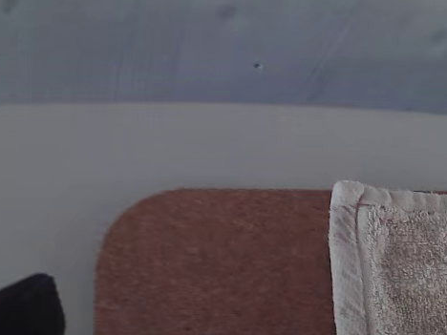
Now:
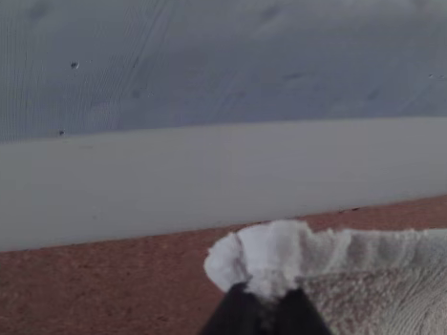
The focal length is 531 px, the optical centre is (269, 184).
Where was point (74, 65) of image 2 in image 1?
[256, 65]
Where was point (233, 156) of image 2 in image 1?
[430, 139]
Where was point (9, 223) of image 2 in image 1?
[249, 168]
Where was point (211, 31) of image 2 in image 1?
[386, 48]
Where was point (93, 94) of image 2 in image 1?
[271, 95]
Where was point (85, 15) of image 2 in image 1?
[272, 20]
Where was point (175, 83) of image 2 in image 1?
[349, 94]
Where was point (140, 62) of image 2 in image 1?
[319, 70]
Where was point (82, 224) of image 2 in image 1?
[312, 176]
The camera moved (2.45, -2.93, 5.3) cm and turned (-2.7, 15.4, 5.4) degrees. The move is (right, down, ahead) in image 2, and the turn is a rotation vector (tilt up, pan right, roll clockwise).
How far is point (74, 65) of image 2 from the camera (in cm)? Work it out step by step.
In image 1: (256, 65)
Lens distortion: too large to triangulate
Depth ≈ 56.1 cm
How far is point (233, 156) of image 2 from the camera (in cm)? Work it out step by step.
In image 1: (430, 139)
Lens distortion: too large to triangulate
Depth ≈ 23.3 cm
